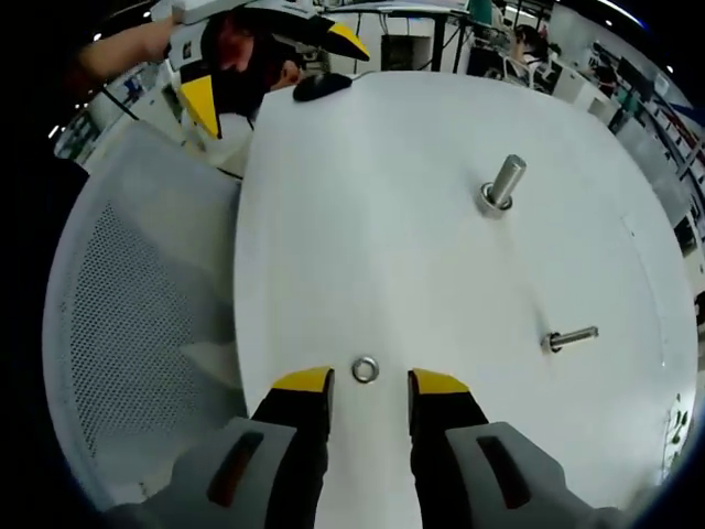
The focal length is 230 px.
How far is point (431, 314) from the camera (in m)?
0.164
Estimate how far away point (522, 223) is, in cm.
19.1
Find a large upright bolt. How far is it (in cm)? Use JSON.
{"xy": [501, 183], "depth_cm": 16.4}
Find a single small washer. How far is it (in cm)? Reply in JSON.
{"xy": [366, 369], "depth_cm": 15.2}
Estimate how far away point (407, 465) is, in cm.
12.0
